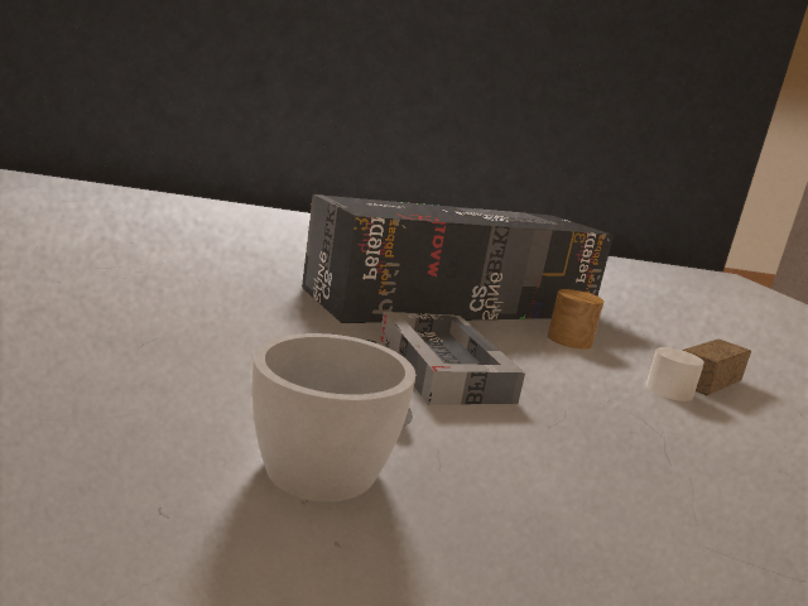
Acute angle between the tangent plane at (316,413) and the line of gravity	2°
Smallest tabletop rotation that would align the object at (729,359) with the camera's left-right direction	42°
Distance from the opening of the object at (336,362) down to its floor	0.037 meters
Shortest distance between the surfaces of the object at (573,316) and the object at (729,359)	0.054 meters
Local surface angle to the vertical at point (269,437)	11°
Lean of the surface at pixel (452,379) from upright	0°
